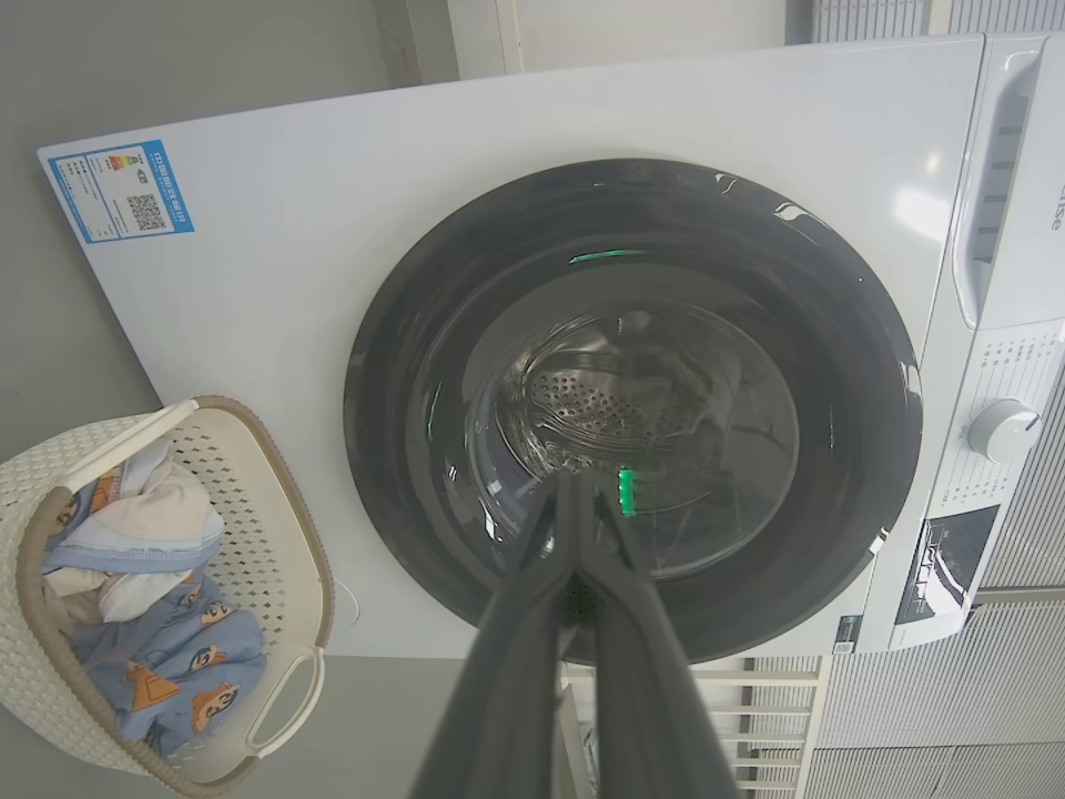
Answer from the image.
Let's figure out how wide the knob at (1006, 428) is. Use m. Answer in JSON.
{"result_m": 0.052}
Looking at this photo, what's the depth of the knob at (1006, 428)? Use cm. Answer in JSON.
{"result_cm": 45.8}
